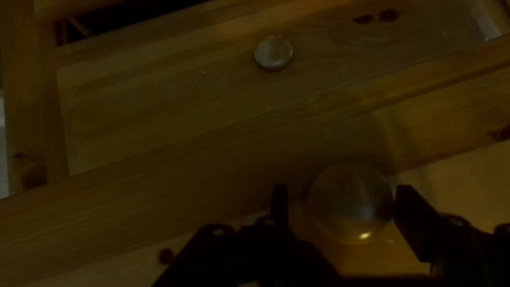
In a per-half count of items, which half's total, left or right, does the glossy round knob not add to?
Options: right | left
left
Would shoving the glossy round knob leftward bring it closer to the middle of the picture?
Options: no | yes
yes
